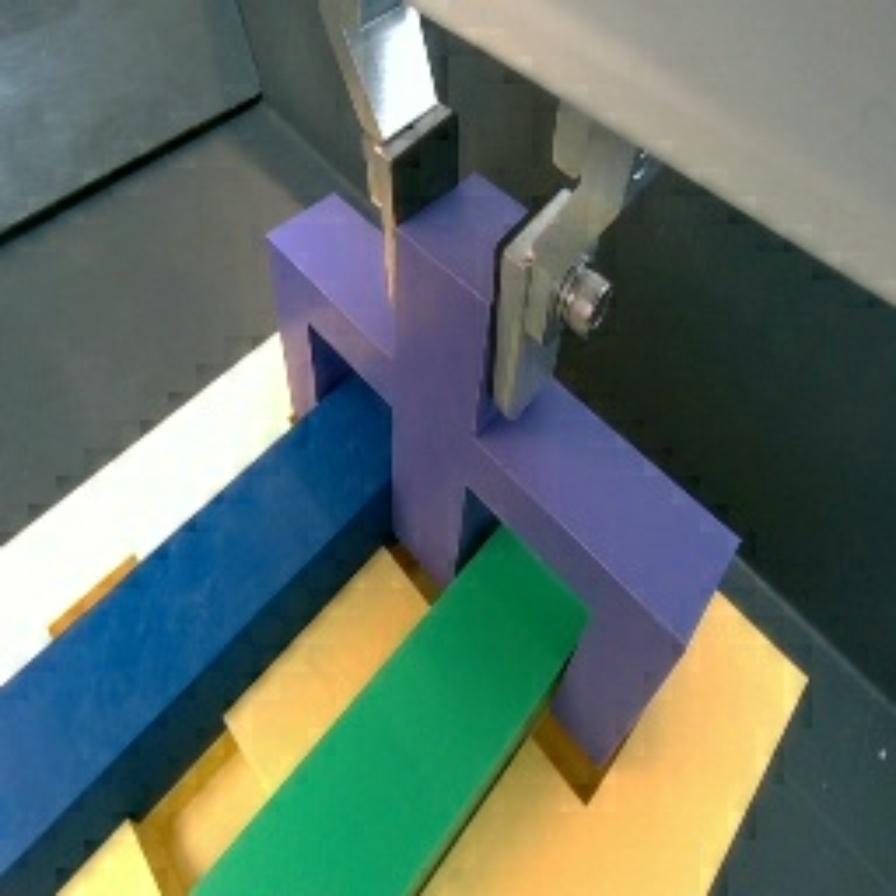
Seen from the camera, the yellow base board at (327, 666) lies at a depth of 185mm.
